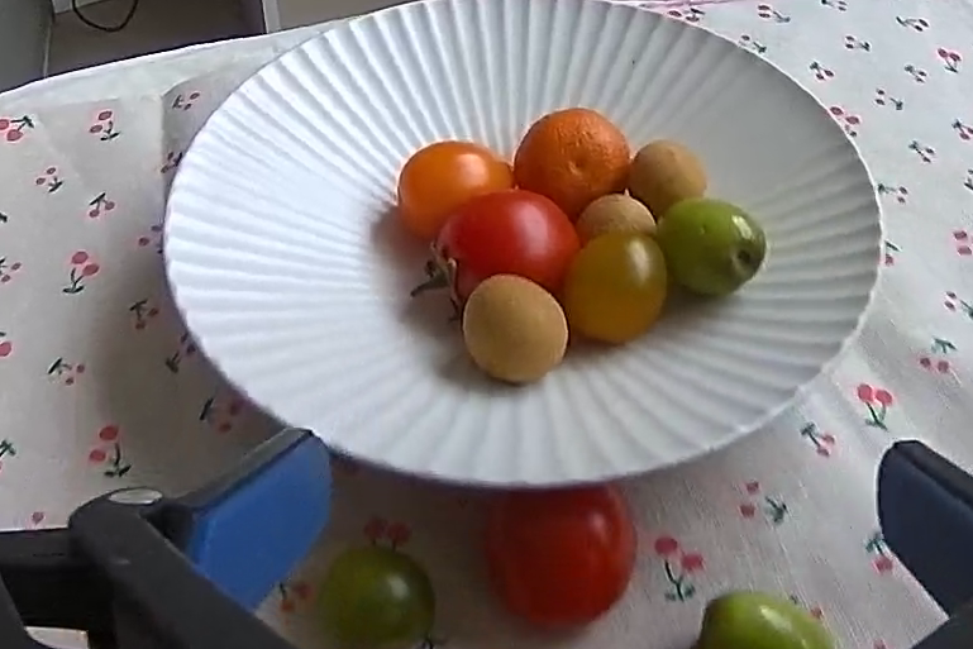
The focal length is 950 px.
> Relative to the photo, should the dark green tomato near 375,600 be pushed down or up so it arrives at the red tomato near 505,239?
Up
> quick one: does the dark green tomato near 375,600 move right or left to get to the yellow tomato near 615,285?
Right
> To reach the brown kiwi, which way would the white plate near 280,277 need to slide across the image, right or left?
Right
